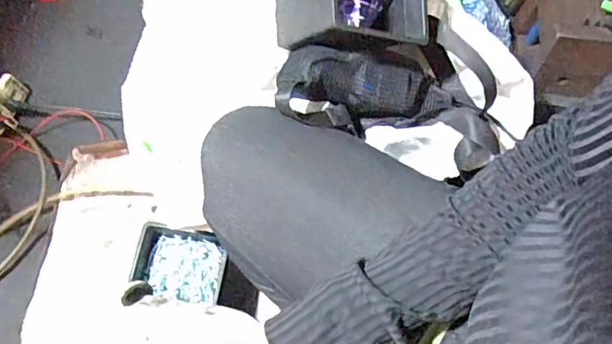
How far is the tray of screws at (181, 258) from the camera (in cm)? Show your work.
Edge pixels: (132, 263), (226, 263)
Actual size ~ 13.8 cm
Apparent size = 226 - 132 = 94 px
Focal length ~ 530 px
Distance from the camera = focal length * actual size / apparent size = 530 * 13.8 / 94 = 77.8 cm
